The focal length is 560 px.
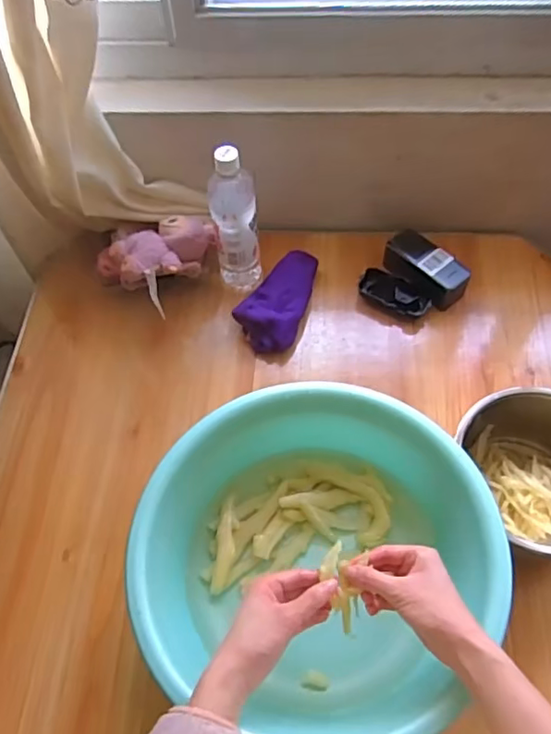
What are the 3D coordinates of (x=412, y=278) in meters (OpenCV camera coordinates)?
(0.215, -0.137, 0.893)

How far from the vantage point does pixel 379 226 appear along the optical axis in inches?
36.31

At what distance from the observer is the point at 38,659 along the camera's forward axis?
24.83 inches

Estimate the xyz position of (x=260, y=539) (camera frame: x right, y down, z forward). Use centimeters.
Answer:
(-1.8, 20.9, 66.8)

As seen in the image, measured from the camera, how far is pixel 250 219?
793 millimetres

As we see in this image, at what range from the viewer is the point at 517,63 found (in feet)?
2.538

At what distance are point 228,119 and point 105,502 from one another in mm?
575

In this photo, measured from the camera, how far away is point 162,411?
31.50 inches

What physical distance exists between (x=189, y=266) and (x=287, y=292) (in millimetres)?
152

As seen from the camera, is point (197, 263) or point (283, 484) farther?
point (197, 263)

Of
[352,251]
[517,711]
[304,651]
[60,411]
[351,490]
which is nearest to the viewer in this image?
[517,711]

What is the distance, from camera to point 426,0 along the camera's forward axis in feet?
2.518

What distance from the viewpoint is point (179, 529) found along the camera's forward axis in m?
0.638

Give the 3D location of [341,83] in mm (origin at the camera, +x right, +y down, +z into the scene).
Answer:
(93, -396, 820)

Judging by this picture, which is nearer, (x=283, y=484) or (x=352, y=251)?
(x=283, y=484)

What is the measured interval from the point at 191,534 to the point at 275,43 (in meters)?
0.672

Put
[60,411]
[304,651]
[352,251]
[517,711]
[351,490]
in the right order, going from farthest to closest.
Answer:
[352,251]
[60,411]
[351,490]
[304,651]
[517,711]

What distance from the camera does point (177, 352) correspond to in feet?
2.799

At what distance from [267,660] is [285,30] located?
787mm

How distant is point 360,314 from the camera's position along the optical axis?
0.875 m

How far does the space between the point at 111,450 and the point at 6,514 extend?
154 mm

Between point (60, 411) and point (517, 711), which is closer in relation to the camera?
point (517, 711)

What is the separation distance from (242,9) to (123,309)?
443mm
